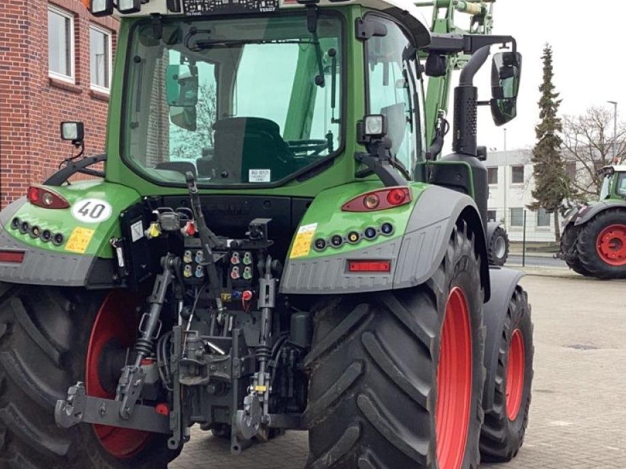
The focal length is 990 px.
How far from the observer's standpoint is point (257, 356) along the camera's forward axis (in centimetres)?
449

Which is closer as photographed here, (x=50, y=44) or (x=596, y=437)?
(x=596, y=437)

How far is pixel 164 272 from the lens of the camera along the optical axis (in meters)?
4.75

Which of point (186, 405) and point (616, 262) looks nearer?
point (186, 405)

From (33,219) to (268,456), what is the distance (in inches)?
97.2

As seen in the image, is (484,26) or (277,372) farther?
(484,26)

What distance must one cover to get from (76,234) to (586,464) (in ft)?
11.7

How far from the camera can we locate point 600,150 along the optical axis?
50719mm

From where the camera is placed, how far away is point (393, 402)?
13.4 ft

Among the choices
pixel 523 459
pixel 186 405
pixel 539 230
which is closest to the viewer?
pixel 186 405

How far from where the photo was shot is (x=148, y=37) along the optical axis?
518cm

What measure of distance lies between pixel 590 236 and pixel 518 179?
42.7m

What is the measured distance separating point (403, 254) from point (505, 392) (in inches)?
95.7

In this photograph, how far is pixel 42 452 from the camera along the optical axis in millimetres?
4484

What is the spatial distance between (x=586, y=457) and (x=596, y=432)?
0.89 meters

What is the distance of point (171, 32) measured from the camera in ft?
16.8

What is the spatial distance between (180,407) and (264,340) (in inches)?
20.6

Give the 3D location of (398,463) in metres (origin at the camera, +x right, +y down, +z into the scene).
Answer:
(0.35, 0.94, 4.06)

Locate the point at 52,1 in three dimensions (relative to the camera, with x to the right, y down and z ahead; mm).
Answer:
(-4268, -3813, 16267)

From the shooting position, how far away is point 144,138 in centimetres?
513

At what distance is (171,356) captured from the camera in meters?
4.70

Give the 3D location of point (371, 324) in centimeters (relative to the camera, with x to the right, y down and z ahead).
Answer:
(25, 38, 417)

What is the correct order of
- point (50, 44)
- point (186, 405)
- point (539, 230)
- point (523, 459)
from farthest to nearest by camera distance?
point (539, 230) > point (50, 44) > point (523, 459) > point (186, 405)
